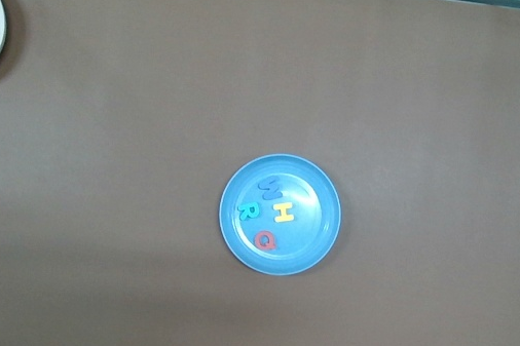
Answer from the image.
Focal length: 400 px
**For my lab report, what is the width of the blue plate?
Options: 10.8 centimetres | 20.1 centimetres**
20.1 centimetres

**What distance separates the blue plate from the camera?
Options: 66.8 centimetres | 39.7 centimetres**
66.8 centimetres

